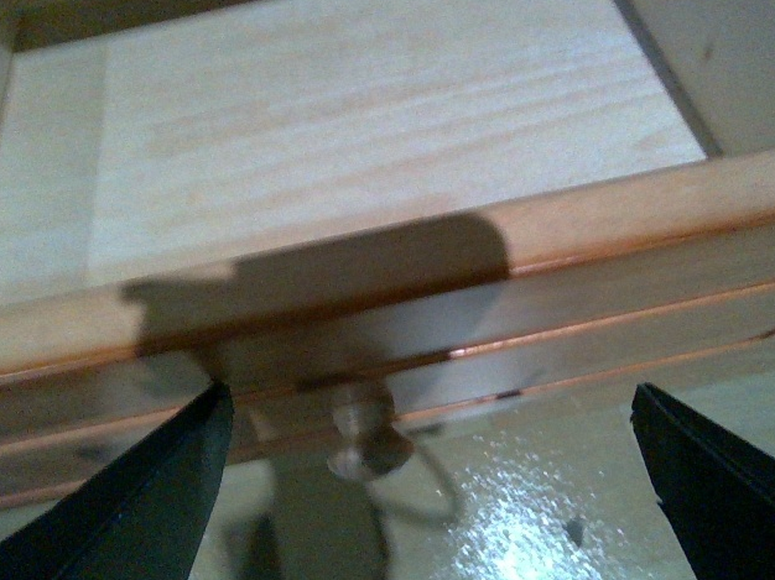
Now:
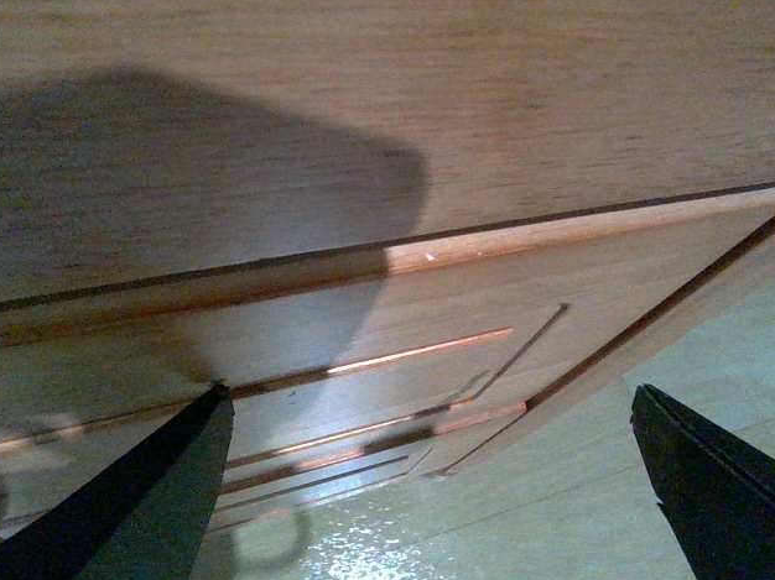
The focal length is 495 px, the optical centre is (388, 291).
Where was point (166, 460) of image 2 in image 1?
on the gripper
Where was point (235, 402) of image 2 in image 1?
on the gripper
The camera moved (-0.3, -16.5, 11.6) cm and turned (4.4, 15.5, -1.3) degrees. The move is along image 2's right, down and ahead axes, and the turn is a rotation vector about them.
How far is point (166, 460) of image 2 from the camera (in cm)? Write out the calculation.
Same point in image 1: it moves with the camera, so can't triangulate
Depth by eye ≈ 7.5 cm
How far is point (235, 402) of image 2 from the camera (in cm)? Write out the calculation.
Same point in image 1: it moves with the camera, so can't triangulate
Depth by eye ≈ 10.3 cm
